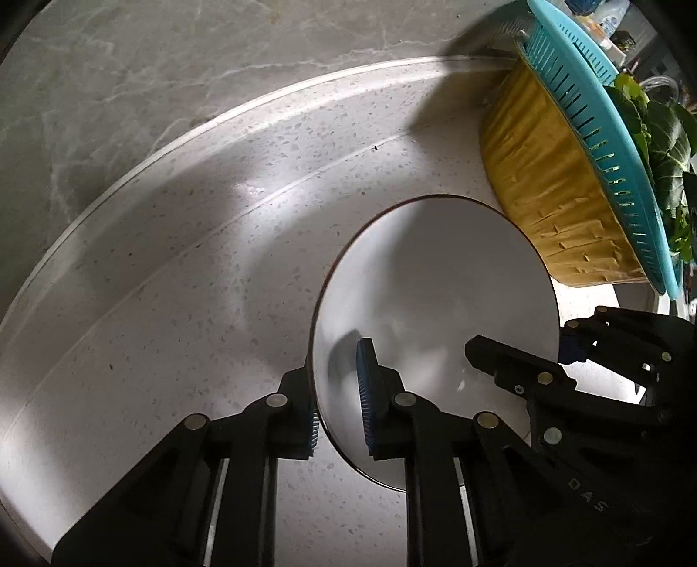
which one is more distant the spot at pixel column 299, row 230 or the spot at pixel column 355, row 453
Answer:
spot at pixel column 299, row 230
How far from the camera would you say the spot at pixel column 245, row 320 is? [m]
Answer:
0.156
The spot at pixel column 369, row 429 further away than the spot at pixel column 510, row 267? Yes or no?
Answer:
No.
please estimate depth for the spot at pixel column 292, row 497
[m]
Answer:
0.133
Depth to the spot at pixel column 127, row 407, please. [m]
Answer:
0.123
I need the actual distance from the spot at pixel column 245, row 320 to the spot at pixel column 127, row 407, not the on-screen one. [m]
Answer:
0.109
Not the pixel distance, the real one: how far is the spot at pixel column 355, row 453 from the spot at pixel column 292, row 497? [m]
Answer:
0.094
